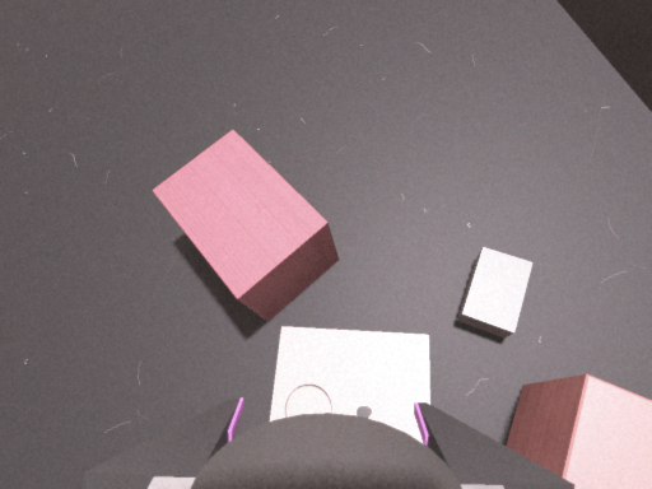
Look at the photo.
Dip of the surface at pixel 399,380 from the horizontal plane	0 deg
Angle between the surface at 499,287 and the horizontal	0 deg
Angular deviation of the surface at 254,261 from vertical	90 deg
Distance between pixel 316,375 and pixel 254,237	8 centimetres
